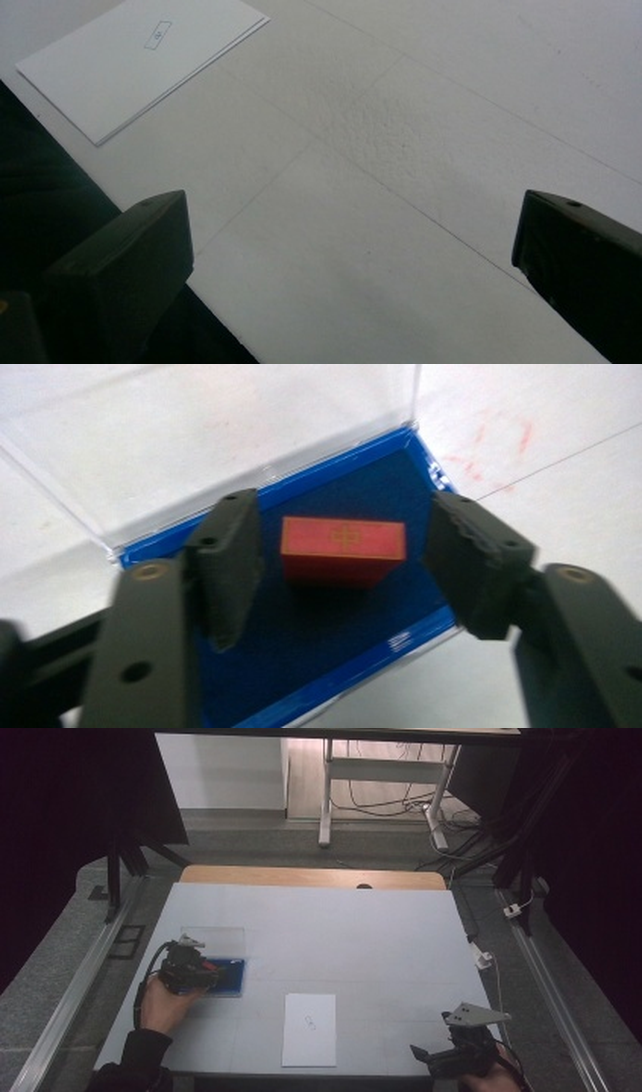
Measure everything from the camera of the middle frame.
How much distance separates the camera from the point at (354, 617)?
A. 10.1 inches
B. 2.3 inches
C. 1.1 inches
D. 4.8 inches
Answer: D.
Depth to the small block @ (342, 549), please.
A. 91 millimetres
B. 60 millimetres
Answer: A.
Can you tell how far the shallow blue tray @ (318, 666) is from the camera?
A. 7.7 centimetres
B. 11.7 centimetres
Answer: B.
